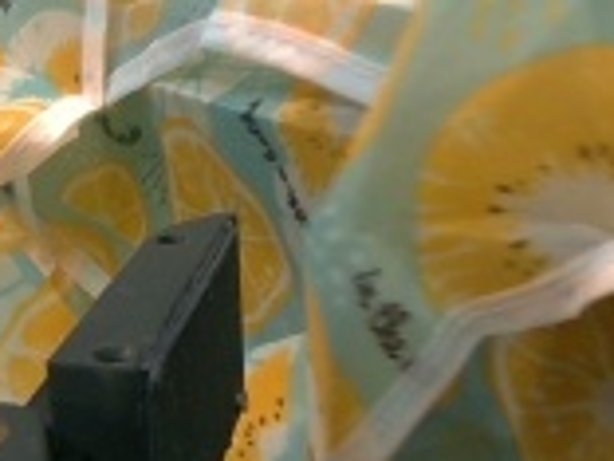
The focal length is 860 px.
Input: From this vantage point, how far off is the surface at <533, 116>?
Output: Somewhere near 12.7 centimeters.
Input: Tell me if the surface at <352, 435> is beyond 8.8 centimeters from the camera.
Output: Yes
Input: If I'm looking through this camera, how far away is the surface at <580, 171>?
Output: 12.7 centimeters from the camera.
